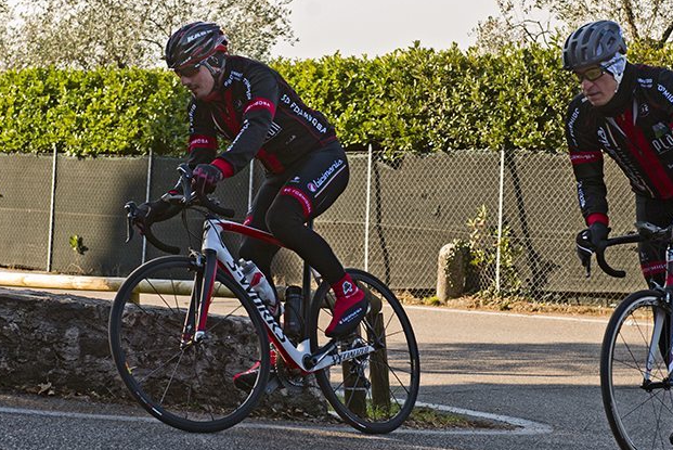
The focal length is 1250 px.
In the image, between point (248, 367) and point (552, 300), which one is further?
point (552, 300)

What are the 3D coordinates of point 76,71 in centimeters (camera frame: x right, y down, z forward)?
(-511, -302, 2455)

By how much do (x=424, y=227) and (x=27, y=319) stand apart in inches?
485

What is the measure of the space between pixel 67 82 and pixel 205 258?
19012mm

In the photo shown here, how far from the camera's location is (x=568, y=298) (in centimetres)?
1726

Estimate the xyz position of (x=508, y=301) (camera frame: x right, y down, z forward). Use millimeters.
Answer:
(2425, 1083, 17568)

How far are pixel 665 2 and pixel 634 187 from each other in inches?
972

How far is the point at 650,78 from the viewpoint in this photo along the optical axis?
5732 mm

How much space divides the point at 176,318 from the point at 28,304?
3.00 feet

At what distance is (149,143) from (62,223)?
225 cm

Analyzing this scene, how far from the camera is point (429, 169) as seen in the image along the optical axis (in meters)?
18.8

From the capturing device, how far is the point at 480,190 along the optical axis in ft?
59.7

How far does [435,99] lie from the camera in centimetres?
1905

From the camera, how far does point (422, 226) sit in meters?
18.8

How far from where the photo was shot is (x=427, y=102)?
19.2 m

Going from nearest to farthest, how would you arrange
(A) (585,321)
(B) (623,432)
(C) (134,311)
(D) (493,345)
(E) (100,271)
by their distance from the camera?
(B) (623,432) < (C) (134,311) < (D) (493,345) < (A) (585,321) < (E) (100,271)

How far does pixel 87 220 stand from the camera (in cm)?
2283

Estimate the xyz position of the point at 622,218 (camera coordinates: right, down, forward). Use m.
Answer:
(3.85, -0.09, 16.80)

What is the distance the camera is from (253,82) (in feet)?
19.9

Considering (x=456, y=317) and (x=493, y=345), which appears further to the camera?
(x=456, y=317)

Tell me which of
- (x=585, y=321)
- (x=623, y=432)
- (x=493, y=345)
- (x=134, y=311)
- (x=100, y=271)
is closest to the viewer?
(x=623, y=432)

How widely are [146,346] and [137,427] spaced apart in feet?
1.97

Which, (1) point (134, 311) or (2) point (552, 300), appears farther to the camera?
(2) point (552, 300)
